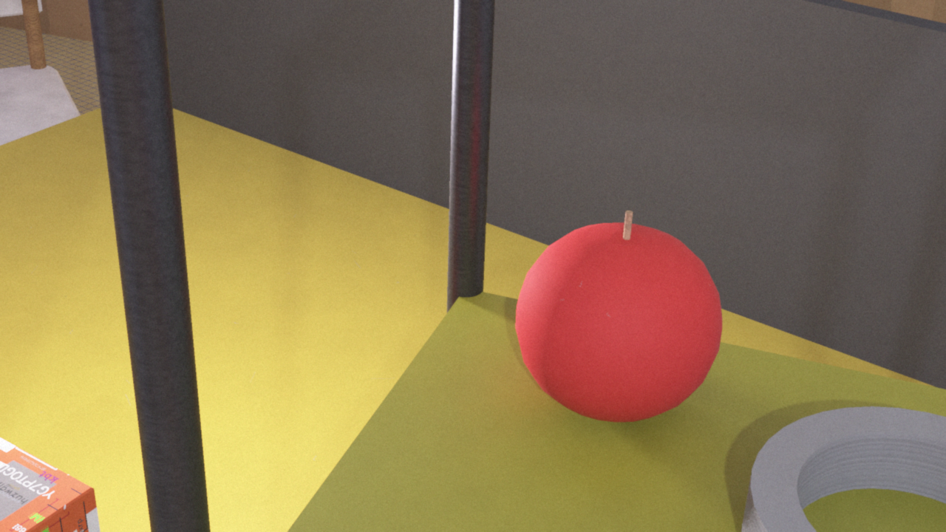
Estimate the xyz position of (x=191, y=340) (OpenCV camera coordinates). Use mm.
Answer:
(-68, 18, 316)

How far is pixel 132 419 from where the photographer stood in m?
0.964

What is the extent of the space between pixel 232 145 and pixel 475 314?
902 mm

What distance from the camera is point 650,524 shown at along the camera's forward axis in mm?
426

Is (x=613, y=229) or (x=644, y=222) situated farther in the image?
(x=644, y=222)

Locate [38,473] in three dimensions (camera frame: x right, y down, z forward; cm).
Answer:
(-18.2, 8.7, 54.5)

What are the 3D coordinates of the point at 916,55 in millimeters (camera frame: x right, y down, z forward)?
(319, -151, 939)

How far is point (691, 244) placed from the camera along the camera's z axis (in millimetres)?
1119

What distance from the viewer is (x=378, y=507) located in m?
0.430

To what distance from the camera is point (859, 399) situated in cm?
49.2

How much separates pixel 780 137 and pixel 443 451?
25.49 inches

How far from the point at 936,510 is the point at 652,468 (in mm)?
95

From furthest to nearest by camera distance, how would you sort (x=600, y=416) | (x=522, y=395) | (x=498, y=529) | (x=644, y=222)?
1. (x=644, y=222)
2. (x=522, y=395)
3. (x=600, y=416)
4. (x=498, y=529)

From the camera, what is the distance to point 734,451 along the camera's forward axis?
46.1 cm

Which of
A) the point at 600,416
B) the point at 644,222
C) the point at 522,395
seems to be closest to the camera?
the point at 600,416

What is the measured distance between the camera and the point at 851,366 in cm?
105.4

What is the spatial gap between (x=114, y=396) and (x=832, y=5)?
611 millimetres

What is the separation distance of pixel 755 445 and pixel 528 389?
0.086 m

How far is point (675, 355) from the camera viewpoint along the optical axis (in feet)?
1.440

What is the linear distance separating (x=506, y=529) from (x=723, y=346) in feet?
0.469

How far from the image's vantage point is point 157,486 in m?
0.331

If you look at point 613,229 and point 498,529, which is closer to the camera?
point 498,529
